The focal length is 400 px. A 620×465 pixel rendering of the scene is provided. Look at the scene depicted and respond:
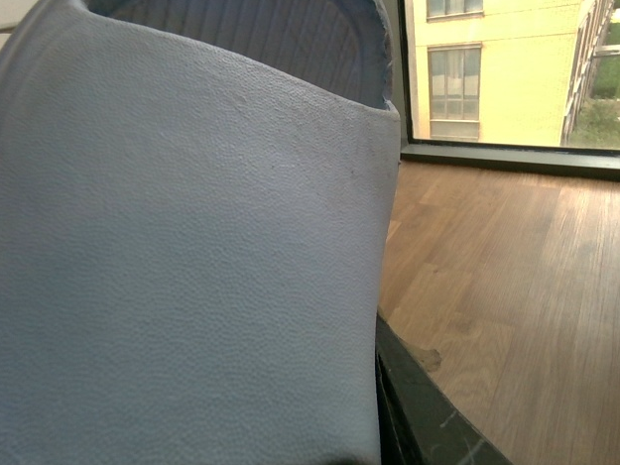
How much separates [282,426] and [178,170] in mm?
45

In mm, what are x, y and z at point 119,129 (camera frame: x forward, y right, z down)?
(65, -31, -17)

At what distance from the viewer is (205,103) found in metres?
0.067

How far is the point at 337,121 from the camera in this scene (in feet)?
0.254

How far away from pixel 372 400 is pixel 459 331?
2.379ft

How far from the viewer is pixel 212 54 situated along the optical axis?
69 mm

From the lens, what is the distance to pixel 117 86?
0.065 meters

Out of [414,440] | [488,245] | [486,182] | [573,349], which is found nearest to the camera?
[414,440]

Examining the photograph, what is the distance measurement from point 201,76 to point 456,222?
1.034 m

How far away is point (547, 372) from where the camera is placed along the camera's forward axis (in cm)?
62.6

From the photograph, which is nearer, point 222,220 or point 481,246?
point 222,220

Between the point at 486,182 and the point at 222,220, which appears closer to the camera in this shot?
the point at 222,220

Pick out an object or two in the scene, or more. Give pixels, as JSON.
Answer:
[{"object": "window", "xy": [510, 67]}]

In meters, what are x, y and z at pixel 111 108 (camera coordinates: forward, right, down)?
(0.065, -0.033, -0.020)

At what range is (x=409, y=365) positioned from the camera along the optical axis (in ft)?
0.233

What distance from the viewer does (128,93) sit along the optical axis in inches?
2.58

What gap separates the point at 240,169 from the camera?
0.067m
